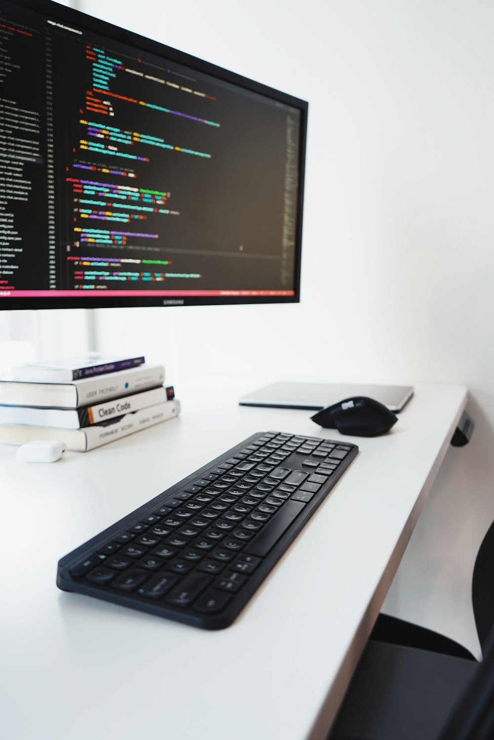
* **3D dist the spacebar key at (274,529) to the book with white cover at (74,367):** 401 millimeters
* **Euclidean distance the black keyboard at (210,531) to the black mouse at (357,417):** 371 millimeters
* **nearest to cam (the black keyboard at (210,531)|the book with white cover at (74,367)):** the black keyboard
